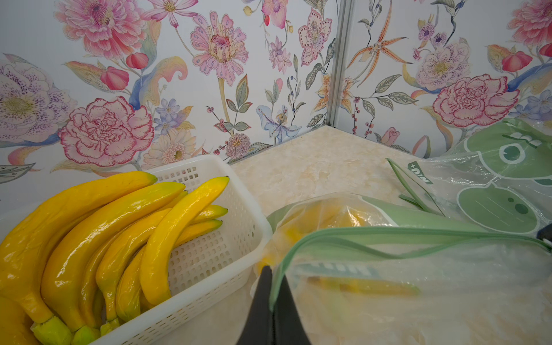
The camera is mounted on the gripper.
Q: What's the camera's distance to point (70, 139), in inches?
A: Roughly 14.2 in from the viewpoint.
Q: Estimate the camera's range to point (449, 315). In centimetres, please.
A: 25.8 cm from the camera.
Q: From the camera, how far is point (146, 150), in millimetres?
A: About 450 mm.
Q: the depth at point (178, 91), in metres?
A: It's 0.447 m away.
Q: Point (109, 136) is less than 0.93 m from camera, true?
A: yes
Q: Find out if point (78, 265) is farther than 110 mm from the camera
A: yes
